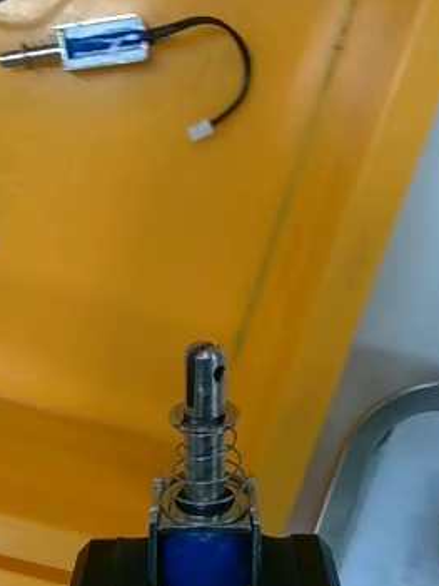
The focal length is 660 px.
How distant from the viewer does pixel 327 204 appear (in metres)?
0.21

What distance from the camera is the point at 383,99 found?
184mm

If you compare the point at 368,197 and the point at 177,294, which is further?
the point at 177,294

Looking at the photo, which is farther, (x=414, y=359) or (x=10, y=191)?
(x=414, y=359)

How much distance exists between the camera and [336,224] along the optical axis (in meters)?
0.20

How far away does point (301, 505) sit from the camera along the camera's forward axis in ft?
0.97

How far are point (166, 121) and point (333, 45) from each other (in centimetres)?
6.8

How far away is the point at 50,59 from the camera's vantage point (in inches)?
8.98

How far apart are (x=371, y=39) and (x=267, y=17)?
0.04 meters

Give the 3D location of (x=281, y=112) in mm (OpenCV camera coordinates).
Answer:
(23, -68, 244)

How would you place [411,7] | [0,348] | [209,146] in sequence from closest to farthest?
[411,7] < [209,146] < [0,348]

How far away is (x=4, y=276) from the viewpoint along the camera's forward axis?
10.16 inches

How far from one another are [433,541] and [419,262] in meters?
0.13

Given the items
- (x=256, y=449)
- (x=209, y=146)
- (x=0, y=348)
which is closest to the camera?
(x=256, y=449)

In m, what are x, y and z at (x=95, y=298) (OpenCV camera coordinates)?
(-0.049, 0.002, 0.263)

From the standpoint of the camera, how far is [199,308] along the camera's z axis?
266mm

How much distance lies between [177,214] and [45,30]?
3.27 inches

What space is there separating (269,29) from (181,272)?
0.10m

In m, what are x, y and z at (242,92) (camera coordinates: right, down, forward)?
(0.009, -0.074, 0.239)

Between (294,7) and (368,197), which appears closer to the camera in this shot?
(368,197)

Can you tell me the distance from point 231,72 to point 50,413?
0.16m

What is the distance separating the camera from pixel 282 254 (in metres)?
0.25

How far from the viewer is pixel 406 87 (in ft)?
0.59
